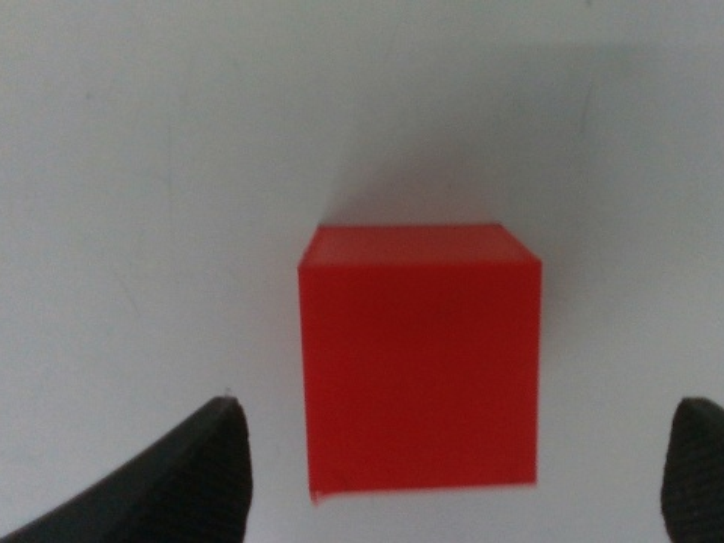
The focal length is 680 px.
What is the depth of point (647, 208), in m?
0.18
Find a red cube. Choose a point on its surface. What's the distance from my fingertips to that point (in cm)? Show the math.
Where the fingertips would meet: pixel (453, 459), depth ≈ 11.9 cm
Red cube: pixel (420, 355), depth ≈ 13.5 cm
Ahead = object depth - fingertip depth = 13.5 - 11.9 = 1.6 cm
Right of the fingertips ≈ -0.6 cm
Down from the fingertips ≈ -1.6 cm
Total distance = sqrt(ahead^2 + right^2 + down^2) = sqrt(1.6^2 + (-0.6)^2 + (-1.6)^2) = 2.3 cm
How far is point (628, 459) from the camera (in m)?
0.20
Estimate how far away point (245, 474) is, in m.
0.12
